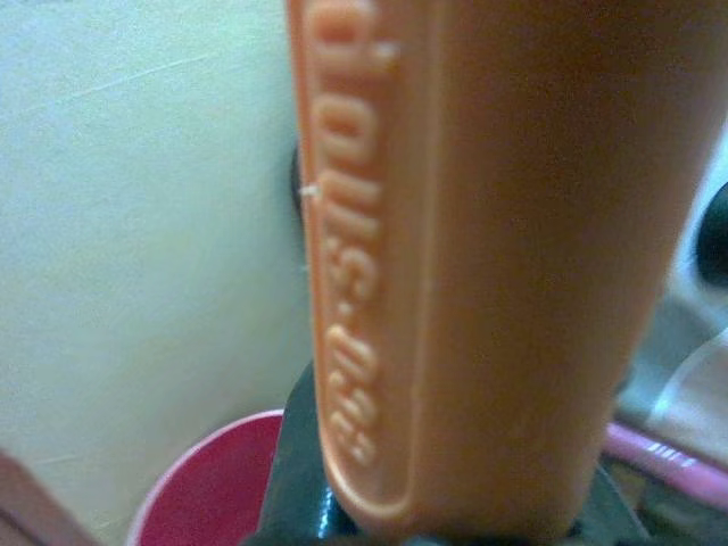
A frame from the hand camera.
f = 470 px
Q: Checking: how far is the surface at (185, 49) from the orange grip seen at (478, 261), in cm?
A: 50.6 cm
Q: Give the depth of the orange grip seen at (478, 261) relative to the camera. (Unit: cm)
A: 4.6 cm
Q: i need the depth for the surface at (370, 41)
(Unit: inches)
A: 1.7 in
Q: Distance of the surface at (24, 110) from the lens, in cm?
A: 37.1 cm
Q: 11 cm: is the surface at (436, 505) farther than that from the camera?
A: no
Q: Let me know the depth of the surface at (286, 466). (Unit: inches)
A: 2.8 in
